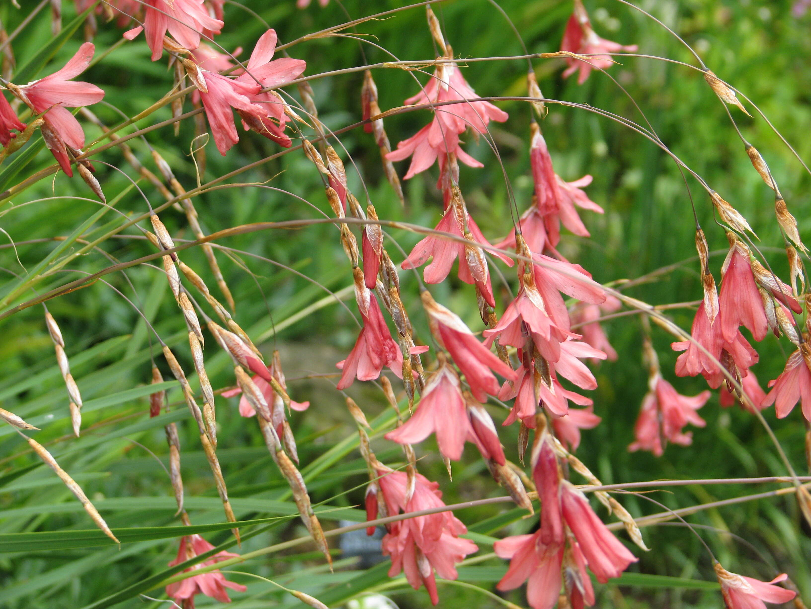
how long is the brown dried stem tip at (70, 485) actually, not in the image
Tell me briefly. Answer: It comes to about 4.2 centimetres.
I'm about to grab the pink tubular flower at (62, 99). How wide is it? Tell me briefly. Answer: About 2.6 centimetres, judging by the image.
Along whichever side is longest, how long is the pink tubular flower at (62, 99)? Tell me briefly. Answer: I'd guess 4.0 centimetres.
